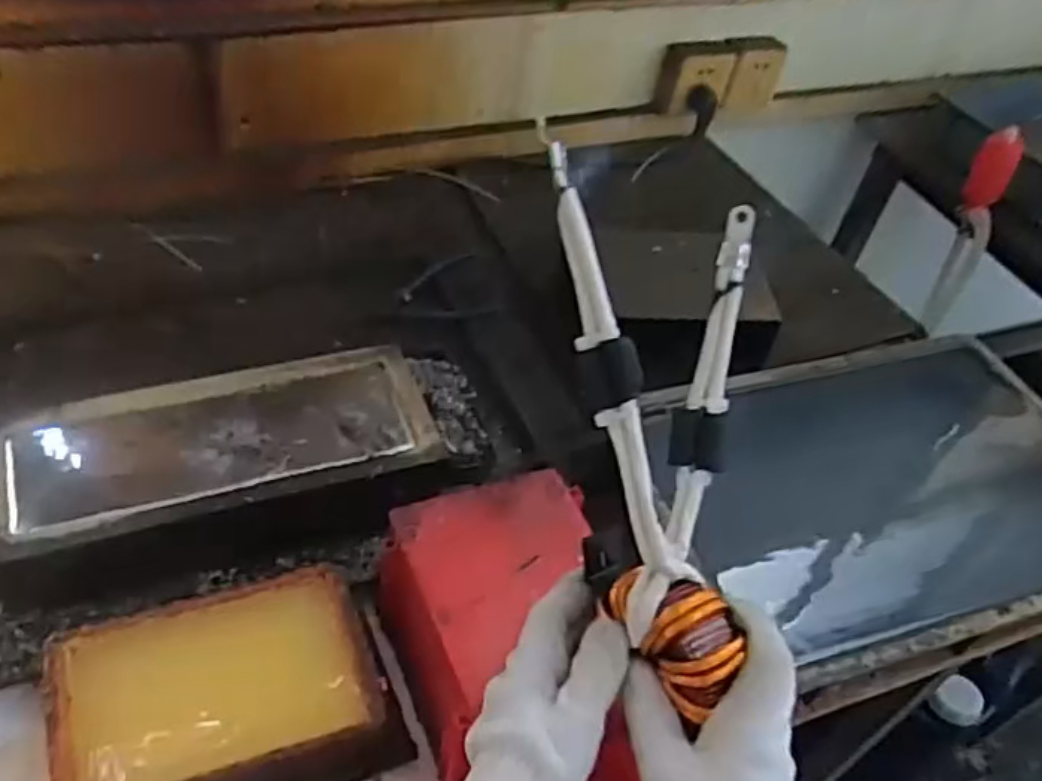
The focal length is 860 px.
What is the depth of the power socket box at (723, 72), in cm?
119.1
